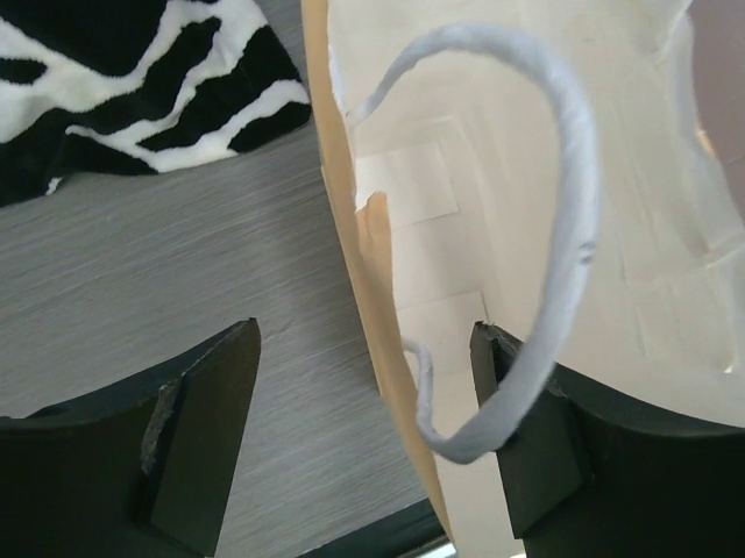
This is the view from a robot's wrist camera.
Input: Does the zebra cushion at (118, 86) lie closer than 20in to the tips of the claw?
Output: yes
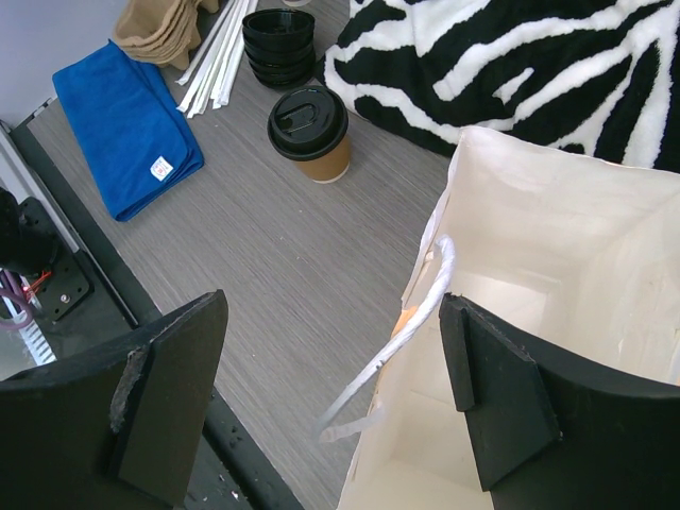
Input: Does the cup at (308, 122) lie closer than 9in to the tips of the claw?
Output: no
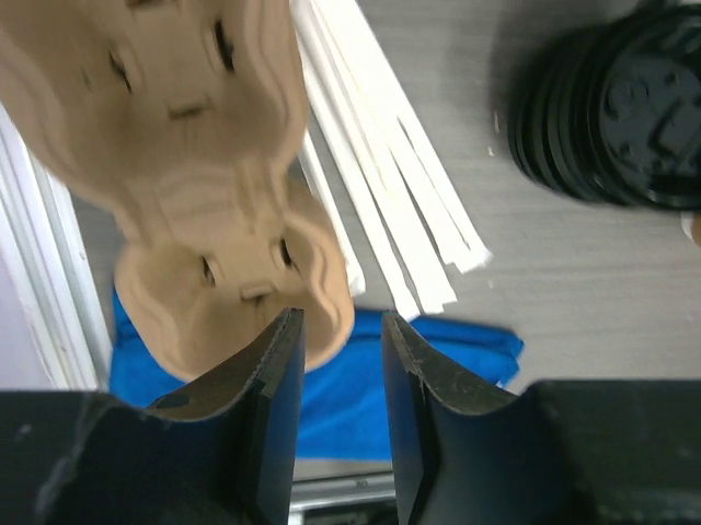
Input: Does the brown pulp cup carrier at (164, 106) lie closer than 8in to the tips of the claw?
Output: yes
